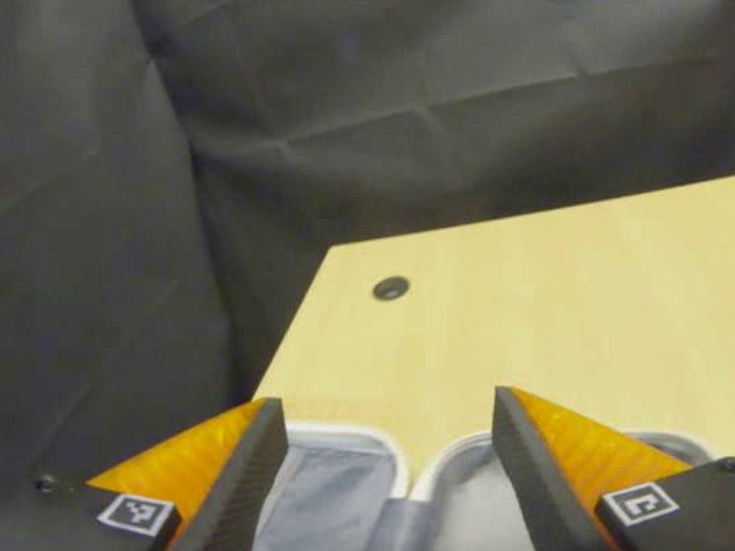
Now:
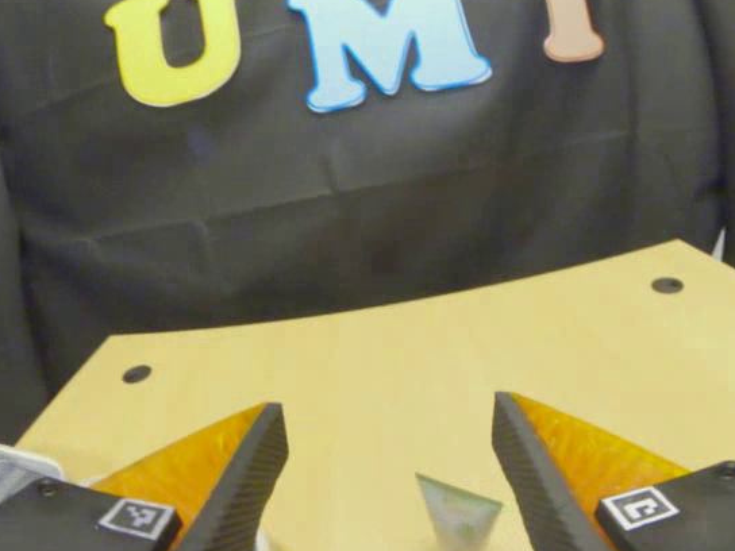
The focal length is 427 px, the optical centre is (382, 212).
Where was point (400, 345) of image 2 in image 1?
[704, 232]
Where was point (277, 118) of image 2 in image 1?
[505, 1]
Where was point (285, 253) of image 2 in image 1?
[530, 144]
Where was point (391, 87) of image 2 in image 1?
out of view
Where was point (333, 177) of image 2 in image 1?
[579, 63]
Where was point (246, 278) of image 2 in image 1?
[484, 173]
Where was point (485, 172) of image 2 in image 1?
[719, 67]
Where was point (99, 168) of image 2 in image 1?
[295, 64]
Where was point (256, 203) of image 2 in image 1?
[496, 91]
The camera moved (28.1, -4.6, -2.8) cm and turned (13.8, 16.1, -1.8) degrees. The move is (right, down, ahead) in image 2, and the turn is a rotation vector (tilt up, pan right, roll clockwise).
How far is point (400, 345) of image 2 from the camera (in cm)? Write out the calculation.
Same point in image 1: (704, 232)
Lens distortion: too large to triangulate
Depth ≈ 59.7 cm
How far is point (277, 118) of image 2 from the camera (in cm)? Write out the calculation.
Same point in image 1: (505, 1)
Lens distortion: too large to triangulate
Depth ≈ 90.4 cm
